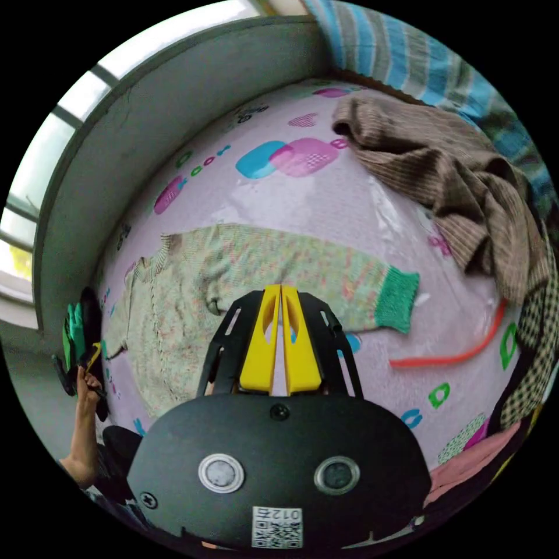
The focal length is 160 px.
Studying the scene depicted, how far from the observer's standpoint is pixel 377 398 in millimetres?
158

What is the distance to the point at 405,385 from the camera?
0.494 ft

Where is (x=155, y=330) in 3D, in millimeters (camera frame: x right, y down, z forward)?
(-256, 93, 271)

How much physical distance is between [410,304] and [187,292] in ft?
1.10

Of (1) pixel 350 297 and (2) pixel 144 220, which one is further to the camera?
(2) pixel 144 220

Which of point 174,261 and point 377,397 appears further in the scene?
point 174,261

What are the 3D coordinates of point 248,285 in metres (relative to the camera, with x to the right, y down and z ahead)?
(-0.044, 0.001, 0.233)

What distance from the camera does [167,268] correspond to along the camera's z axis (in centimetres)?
29.6

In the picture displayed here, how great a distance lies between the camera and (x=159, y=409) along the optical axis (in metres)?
0.24

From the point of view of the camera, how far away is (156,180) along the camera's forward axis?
436 millimetres

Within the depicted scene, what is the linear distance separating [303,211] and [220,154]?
0.32m

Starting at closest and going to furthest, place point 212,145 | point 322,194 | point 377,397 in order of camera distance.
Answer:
point 377,397, point 322,194, point 212,145

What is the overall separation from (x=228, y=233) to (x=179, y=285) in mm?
132

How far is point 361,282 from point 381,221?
0.320 ft

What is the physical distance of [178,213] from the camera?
0.33m

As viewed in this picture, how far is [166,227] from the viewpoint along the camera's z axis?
1.090 feet

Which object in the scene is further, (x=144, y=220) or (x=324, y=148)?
(x=144, y=220)

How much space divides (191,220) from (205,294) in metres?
0.18

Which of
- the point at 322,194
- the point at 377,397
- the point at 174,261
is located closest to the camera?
the point at 377,397

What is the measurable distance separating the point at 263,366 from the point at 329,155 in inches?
13.68

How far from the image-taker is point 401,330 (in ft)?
0.53

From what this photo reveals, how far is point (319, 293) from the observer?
0.20 metres

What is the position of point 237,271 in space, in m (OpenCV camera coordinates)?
(-0.063, -0.021, 0.242)
